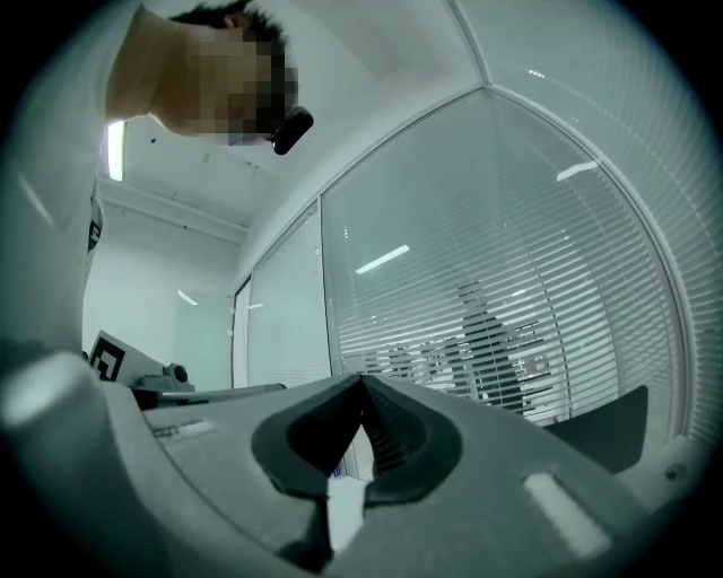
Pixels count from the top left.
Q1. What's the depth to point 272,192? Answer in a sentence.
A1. Seen from the camera, point 272,192 lies at a depth of 77.6 in.

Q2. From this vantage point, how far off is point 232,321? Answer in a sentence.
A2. The depth at point 232,321 is 80.0 in.

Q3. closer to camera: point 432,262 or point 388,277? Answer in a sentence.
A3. When point 432,262 and point 388,277 are compared by distance to the camera, the closer is point 432,262.

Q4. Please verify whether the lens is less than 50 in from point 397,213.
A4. yes

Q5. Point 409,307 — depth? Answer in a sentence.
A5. From where the picture was taken, point 409,307 is about 21.5 in away.

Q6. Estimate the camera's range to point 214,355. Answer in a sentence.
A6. Seen from the camera, point 214,355 lies at a depth of 67.5 in.

